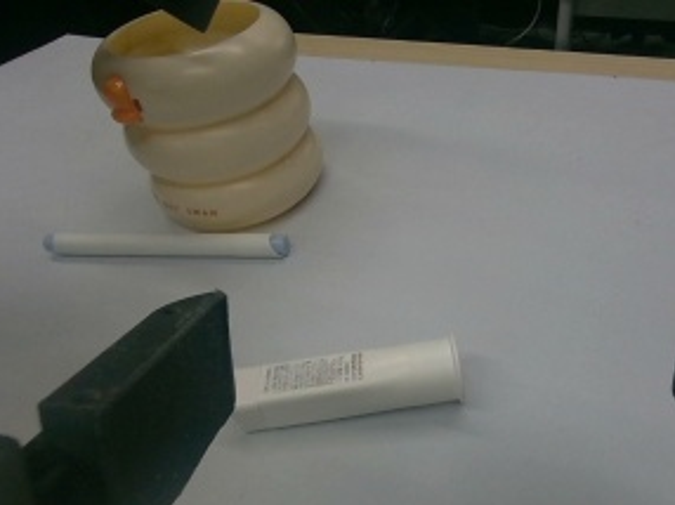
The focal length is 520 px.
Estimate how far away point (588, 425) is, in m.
0.189
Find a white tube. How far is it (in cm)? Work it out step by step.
Position in the image: (338, 385)
Opposite edges: (342, 356), (351, 416)
Span in pixels = √((351 − 342)² + (416 − 356)²) = 61 px
Real span ≈ 2.3 cm
Depth = focal length × real span / span in pixels = 520 × 2.3 / 61 = 19.6 cm
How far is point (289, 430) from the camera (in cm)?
20.1
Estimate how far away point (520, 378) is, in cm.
20.7
